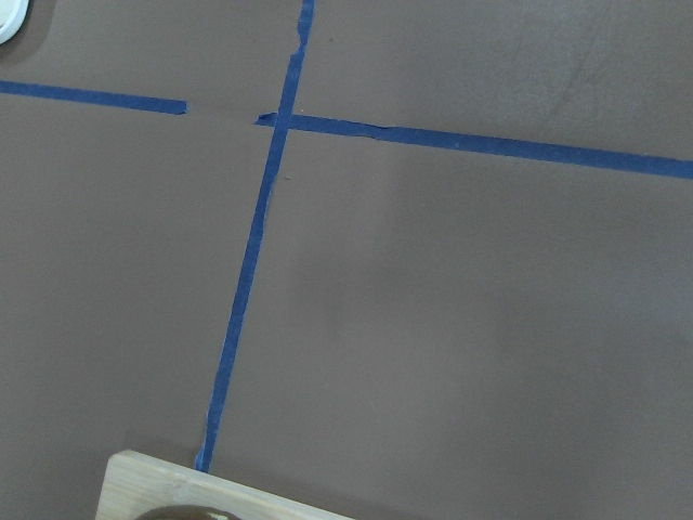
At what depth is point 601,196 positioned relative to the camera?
0.277 m

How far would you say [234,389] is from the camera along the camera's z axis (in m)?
0.313

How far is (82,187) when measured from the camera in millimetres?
358

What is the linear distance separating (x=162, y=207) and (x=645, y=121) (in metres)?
0.301

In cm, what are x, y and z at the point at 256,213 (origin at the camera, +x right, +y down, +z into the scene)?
(-5.9, -2.9, 32.4)

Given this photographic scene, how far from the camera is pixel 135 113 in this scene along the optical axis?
35.5 cm

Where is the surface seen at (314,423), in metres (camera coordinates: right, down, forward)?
(-0.020, 0.098, 0.299)

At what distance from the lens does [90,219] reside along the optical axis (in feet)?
1.160

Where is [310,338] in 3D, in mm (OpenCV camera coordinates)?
(-23, 49, 306)

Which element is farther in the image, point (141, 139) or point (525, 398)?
point (141, 139)

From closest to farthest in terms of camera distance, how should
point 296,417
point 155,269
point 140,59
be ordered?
point 296,417 < point 155,269 < point 140,59

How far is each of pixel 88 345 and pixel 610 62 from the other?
1.224 ft

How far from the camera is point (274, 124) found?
32.9 cm

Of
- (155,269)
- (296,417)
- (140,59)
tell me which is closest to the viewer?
(296,417)

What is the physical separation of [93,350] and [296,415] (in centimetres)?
15.0

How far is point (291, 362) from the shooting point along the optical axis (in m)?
0.307

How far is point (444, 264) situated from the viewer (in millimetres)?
292

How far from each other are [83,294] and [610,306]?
1.095 feet

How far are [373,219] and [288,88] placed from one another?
0.106 m

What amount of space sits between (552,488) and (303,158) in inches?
9.34

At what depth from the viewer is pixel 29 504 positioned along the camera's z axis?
33.6 cm

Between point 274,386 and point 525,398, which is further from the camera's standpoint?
point 274,386

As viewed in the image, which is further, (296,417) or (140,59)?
(140,59)
